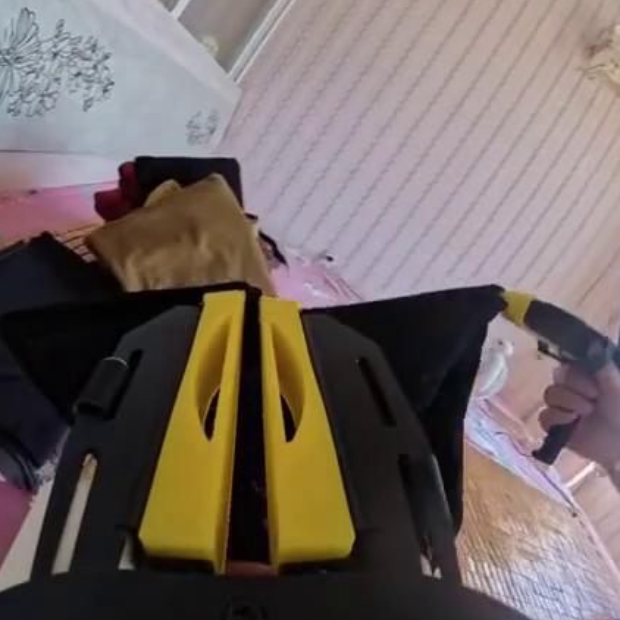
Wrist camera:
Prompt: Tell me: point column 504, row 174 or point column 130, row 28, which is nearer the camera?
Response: Point column 130, row 28.

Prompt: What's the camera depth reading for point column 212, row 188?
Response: About 2.0 ft.

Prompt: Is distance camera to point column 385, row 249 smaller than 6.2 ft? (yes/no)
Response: No.

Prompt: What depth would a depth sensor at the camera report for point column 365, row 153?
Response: About 7.2 ft.

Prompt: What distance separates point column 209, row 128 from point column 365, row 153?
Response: About 2.9 ft.

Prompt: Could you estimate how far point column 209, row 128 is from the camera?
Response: About 6.0 ft.

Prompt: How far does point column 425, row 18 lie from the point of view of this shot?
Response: About 6.4 ft.

